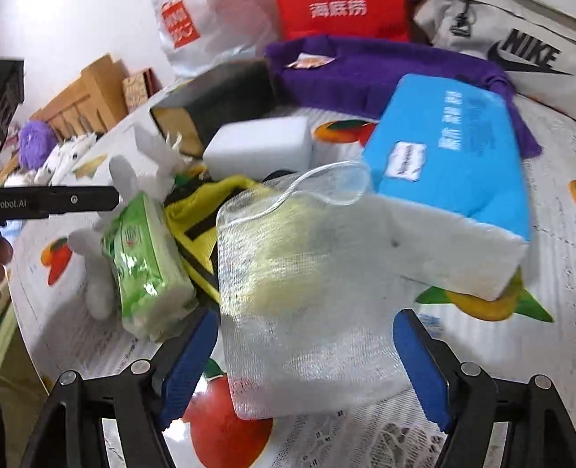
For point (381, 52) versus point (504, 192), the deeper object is point (381, 52).
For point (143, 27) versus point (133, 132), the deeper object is point (143, 27).
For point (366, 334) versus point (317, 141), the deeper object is point (317, 141).
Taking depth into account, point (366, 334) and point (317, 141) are 6.9 inches apart.
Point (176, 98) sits 9.2 inches from the camera.
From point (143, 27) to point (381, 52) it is 29.4 inches.
